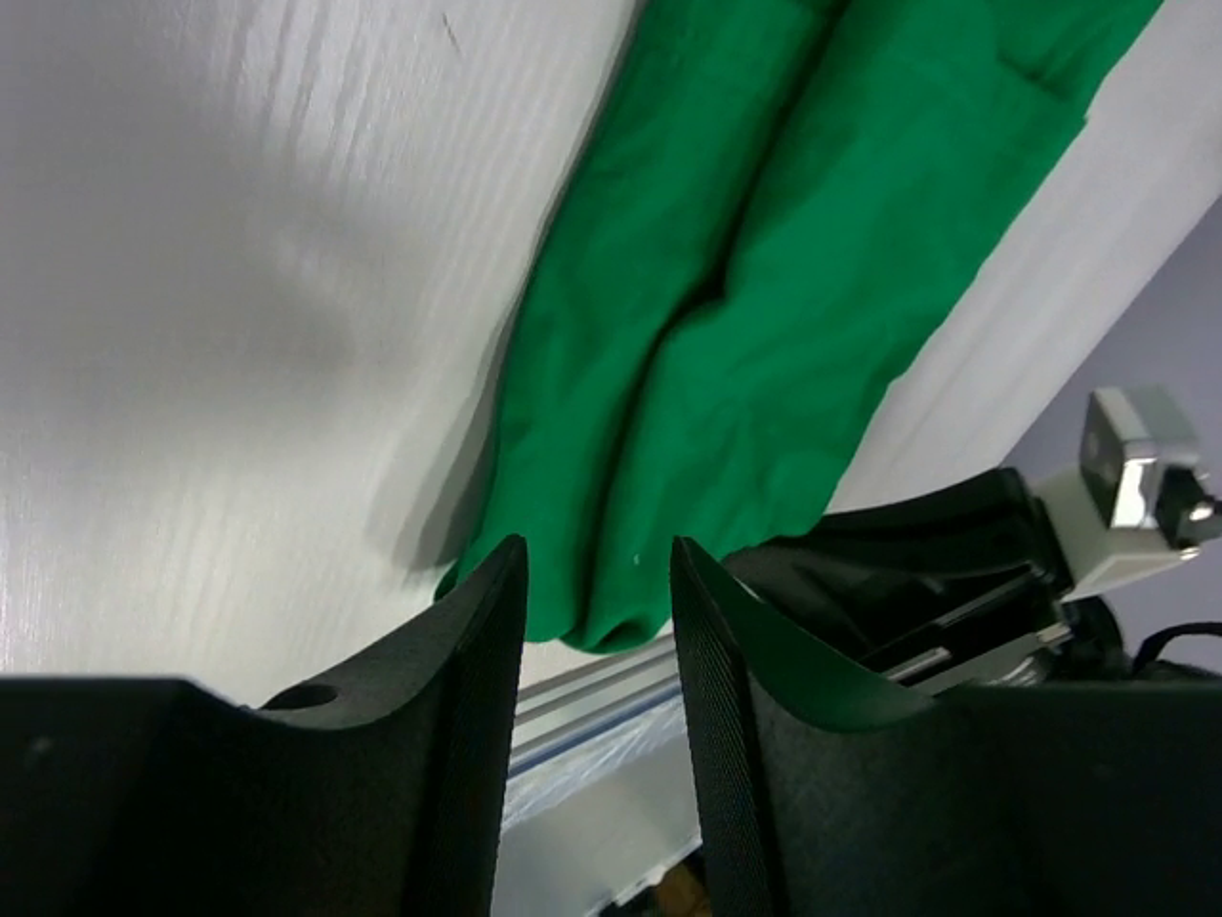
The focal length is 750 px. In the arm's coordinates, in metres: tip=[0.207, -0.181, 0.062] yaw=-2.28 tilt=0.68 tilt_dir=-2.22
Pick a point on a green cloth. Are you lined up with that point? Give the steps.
Green cloth: at (804, 172)
Going straight down, the gripper lands at: (451, 404)
Offset right in the picture ~ 0.087 m
Offset up in the picture ~ 0.039 m
Picture right, in the arm's axes = (cos(yaw), sin(yaw)) = (cos(-2.28), sin(-2.28)) = (-0.651, -0.759)
Picture up, in the arm's axes = (-sin(yaw), cos(yaw)) = (0.759, -0.651)
Move = offset right * picture right + offset up * picture up = 0.087 * (-0.651, -0.759) + 0.039 * (0.759, -0.651) = (-0.027, -0.091) m
Goal = tip + move = (0.207, -0.181) + (-0.027, -0.091) = (0.180, -0.272) m
Length of the move = sqrt((-0.027)**2 + (-0.091)**2) = 0.095 m
Lined up (within 0.02 m)? 0.095 >= 0.02, so no
